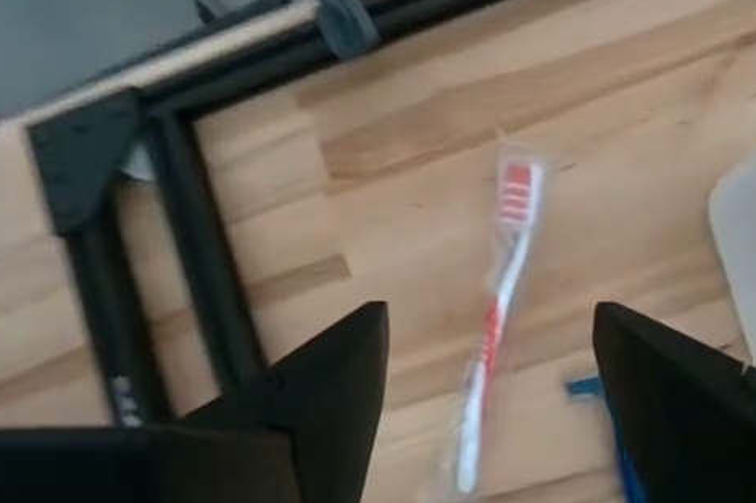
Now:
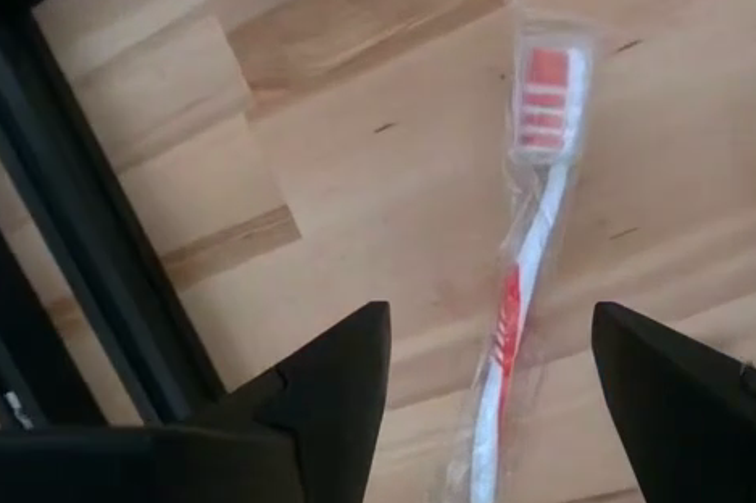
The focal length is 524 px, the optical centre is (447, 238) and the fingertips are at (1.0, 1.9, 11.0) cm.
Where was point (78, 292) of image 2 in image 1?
[194, 304]
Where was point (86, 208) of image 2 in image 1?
[215, 242]
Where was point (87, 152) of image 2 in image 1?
[216, 208]
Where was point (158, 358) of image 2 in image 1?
[244, 350]
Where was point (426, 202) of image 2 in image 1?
[438, 254]
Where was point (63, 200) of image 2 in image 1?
[201, 235]
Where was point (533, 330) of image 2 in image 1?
[506, 346]
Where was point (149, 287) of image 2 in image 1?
[237, 306]
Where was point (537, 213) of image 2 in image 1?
[510, 262]
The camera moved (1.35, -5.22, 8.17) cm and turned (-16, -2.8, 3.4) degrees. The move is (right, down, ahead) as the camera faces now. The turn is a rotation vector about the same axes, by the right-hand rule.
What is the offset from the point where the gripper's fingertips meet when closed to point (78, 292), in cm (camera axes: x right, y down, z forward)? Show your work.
Match in image 1: (194, 304)
Lens distortion: small
Corrected for the turn = (194, 304) rotated by (16, 2.8, -3.4) degrees = (225, 171)
Shift in x = 225 - 78 = 147 px
Pixels from centre = 225 - 447 = -222 px
Depth = (focal length · move right - pixels from centre · move ahead) / shift = (524 · 1.35 - (-222) · 8.17) / 147 = (707.4 - (-1813.74)) / 147 = 2521.14 / 147 = 17.2 cm
Right of the camera ≈ -12.3 cm
Down from the camera ≈ 1.8 cm
From the fingertips = (right, down, depth) - fingertips = (-12.3, 1.8, 17.2) - (1.0, 1.9, 11.0) = (-13.3, -0.1, 6.2) cm
Would the fingertips close on that exact spot? no
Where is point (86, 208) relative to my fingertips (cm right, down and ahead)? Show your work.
Match in image 1: (215, 242)
Lens distortion: small
Corrected for the turn = (215, 242) rotated by (16, 2.8, -3.4) degrees = (234, 107)
Shift in x = 234 - 86 = 148 px
Pixels from centre = 234 - 447 = -213 px
Depth = (focal length · move right - pixels from centre · move ahead) / shift = (524 · 1.35 - (-213) · 8.17) / 148 = (707.4 - (-1740.21)) / 148 = 2447.61 / 148 = 16.5 cm
Right of the camera ≈ -11.5 cm
Down from the camera ≈ -1.0 cm
From the fingertips = (right, down, depth) - fingertips = (-11.5, -1.0, 16.5) - (1.0, 1.9, 11.0) = (-12.5, -2.9, 5.5) cm
Would the fingertips close on that exact spot? no
